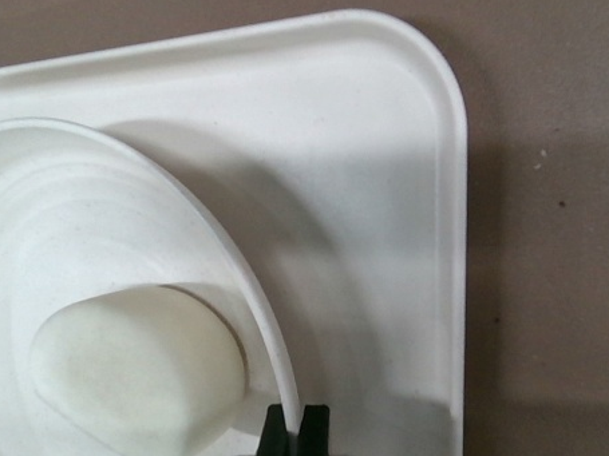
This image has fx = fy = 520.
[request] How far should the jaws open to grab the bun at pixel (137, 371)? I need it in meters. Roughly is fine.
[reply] Measured across, the bun at pixel (137, 371) comes to 0.06 m.
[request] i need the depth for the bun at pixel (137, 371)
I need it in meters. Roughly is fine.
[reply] The bun at pixel (137, 371) appears at a camera distance of 0.15 m.
